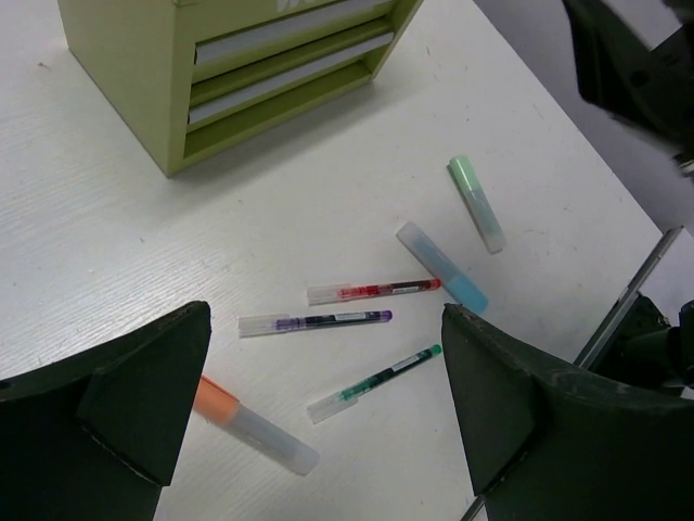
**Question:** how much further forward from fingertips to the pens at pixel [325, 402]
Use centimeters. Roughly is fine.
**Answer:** 5 cm

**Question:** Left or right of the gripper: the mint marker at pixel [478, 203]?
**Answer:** right

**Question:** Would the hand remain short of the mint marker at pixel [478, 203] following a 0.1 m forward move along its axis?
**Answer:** yes

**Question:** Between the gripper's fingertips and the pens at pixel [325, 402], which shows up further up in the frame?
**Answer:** the gripper's fingertips

